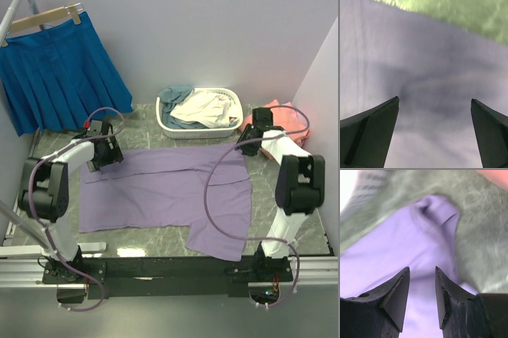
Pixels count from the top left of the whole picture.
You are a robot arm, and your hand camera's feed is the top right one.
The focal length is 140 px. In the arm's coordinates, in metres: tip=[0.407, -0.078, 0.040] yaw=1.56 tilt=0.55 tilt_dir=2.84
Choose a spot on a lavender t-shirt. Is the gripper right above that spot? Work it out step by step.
Lavender t-shirt: at (433, 70)
Spot straight below the gripper: (432, 93)
Error right in the picture ≈ 0.002 m
Error up in the picture ≈ 0.029 m
Picture right, in the arm's axes = (cos(yaw), sin(yaw)) = (cos(1.56), sin(1.56)) = (0.011, 1.000)
Picture up, in the arm's axes = (-sin(yaw), cos(yaw)) = (-1.000, 0.011)
Move = error right × picture right + error up × picture up = 0.002 × (0.011, 1.000) + 0.029 × (-1.000, 0.011) = (-0.029, 0.002) m
Goal = tip + move = (0.407, -0.078) + (-0.029, 0.002) = (0.378, -0.076) m
Length of the move = √((-0.029)² + 0.002²) = 0.029 m
Lined up (within 0.02 m)? 0.029 ≥ 0.02, so no
